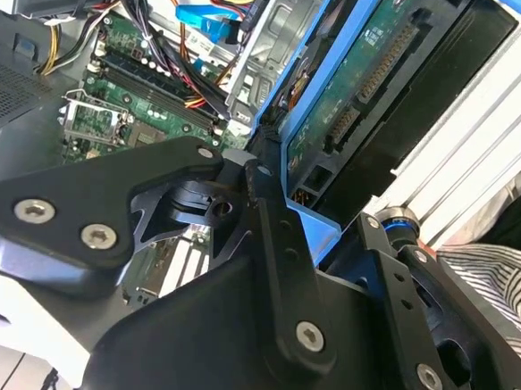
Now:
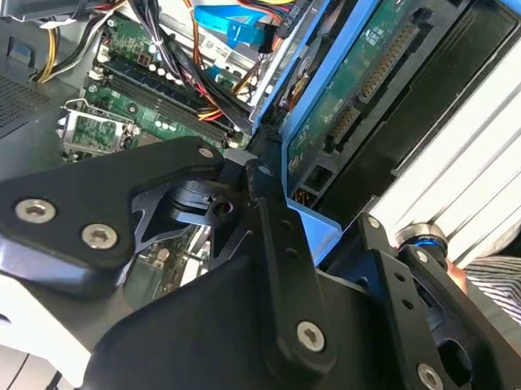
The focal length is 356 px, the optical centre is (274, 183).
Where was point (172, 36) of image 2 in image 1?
[161, 32]
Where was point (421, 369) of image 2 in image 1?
on the gripper
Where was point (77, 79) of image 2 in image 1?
[76, 72]
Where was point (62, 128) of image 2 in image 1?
[62, 116]
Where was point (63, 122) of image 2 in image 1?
[63, 111]
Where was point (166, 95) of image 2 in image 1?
[157, 85]
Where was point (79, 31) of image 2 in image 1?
[78, 28]
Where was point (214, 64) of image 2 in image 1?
[199, 57]
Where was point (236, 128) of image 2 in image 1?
[220, 116]
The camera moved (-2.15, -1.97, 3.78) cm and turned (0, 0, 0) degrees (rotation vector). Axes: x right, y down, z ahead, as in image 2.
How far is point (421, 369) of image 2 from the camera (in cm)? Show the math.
Same point in image 1: it moves with the camera, so can't triangulate
Depth by eye ≈ 6.7 cm
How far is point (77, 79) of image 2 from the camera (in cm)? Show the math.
Same point in image 1: (76, 72)
Lens distortion: small
Corrected for the turn = (76, 72) rotated by (0, 0, 0) degrees = (76, 72)
Shift in y = 72 − 79 = -7 px, too small to triangulate
Depth by eye ≈ 37.1 cm
